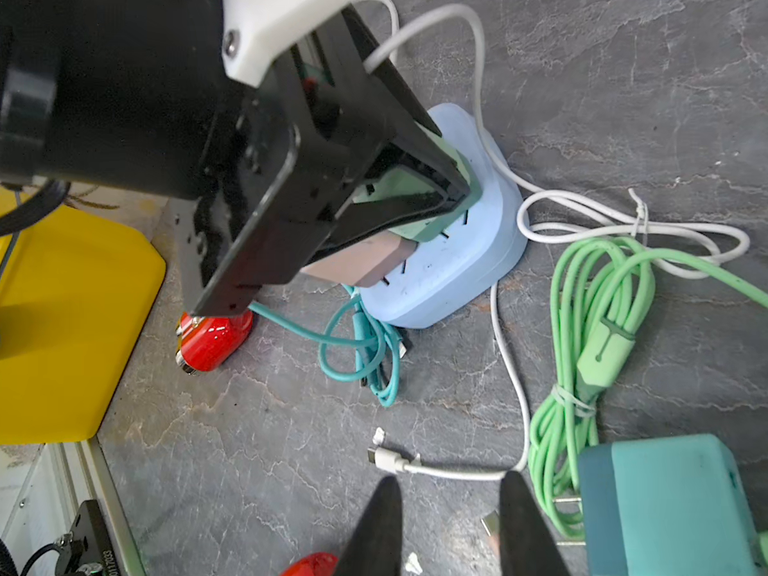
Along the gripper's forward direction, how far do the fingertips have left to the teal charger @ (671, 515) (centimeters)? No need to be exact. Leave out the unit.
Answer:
2
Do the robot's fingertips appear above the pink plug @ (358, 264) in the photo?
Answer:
no
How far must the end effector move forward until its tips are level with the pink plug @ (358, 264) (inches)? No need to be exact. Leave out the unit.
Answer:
4
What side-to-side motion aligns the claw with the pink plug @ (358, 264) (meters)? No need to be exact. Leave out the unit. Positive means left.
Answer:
0.04
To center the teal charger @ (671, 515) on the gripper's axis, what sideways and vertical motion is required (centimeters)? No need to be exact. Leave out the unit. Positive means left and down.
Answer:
-6, 3
